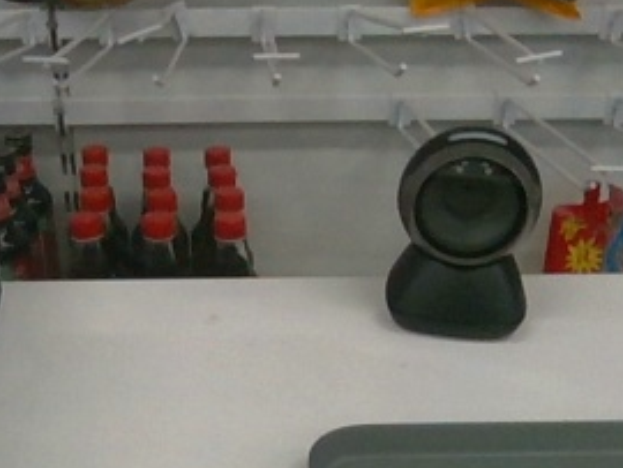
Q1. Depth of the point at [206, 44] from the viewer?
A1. 1.071 m

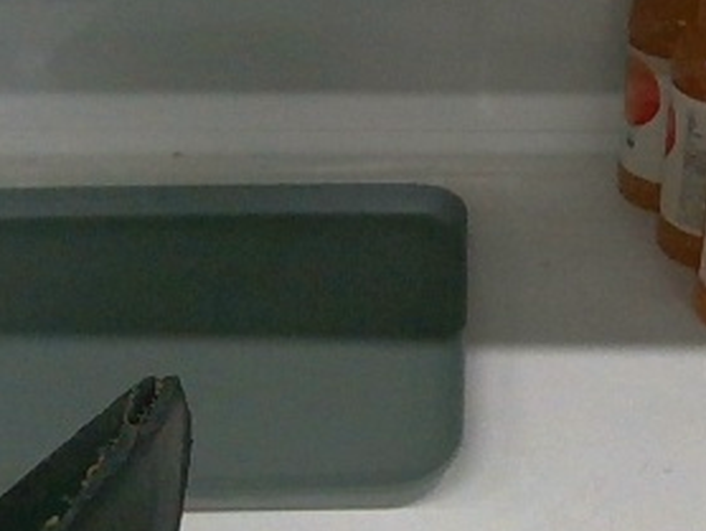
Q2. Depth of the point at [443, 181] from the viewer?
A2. 0.655 m

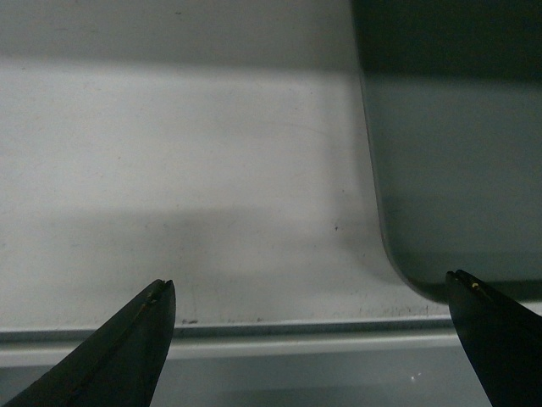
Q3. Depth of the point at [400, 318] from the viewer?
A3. 0.152 m

